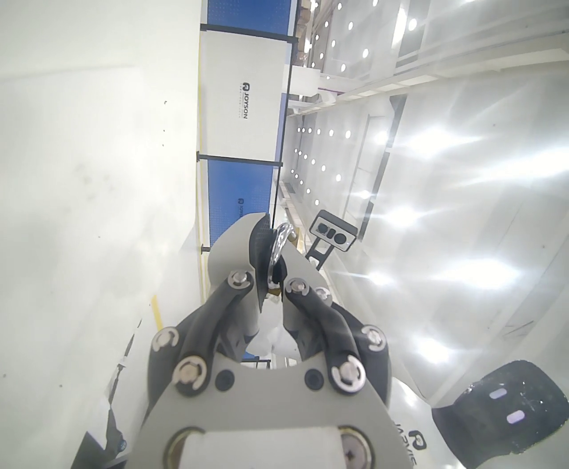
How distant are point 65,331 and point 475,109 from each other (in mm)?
6041

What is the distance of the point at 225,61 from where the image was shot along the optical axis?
221.8 cm

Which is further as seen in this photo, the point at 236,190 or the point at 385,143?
the point at 385,143

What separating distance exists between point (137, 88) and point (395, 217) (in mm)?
6528

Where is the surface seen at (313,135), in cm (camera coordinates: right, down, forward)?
(145.0, -382.7, 818.4)

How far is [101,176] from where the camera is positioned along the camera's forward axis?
8.04 inches

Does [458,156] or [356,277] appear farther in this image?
[356,277]

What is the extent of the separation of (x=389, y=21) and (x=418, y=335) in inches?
318.99

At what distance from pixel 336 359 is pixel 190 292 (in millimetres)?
3294

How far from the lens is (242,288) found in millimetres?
87

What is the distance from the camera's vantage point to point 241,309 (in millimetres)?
86

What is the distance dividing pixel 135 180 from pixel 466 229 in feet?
18.88

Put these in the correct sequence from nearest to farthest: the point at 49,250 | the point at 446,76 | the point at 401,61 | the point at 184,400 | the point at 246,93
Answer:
the point at 184,400 < the point at 49,250 < the point at 246,93 < the point at 446,76 < the point at 401,61

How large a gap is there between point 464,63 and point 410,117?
177.0cm

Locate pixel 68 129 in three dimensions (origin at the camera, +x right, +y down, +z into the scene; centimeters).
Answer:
(-16.5, -8.4, 15.6)

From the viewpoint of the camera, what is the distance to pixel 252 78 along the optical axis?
7.567 feet

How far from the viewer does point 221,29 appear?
2078mm

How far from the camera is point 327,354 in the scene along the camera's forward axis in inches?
2.56

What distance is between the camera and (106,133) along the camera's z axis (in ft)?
0.67

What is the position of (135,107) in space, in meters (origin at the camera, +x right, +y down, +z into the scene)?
(-0.174, -0.157, 0.252)

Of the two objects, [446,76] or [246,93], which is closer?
[246,93]

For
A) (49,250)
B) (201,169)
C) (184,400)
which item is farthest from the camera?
(201,169)

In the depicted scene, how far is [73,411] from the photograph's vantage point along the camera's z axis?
0.18 metres
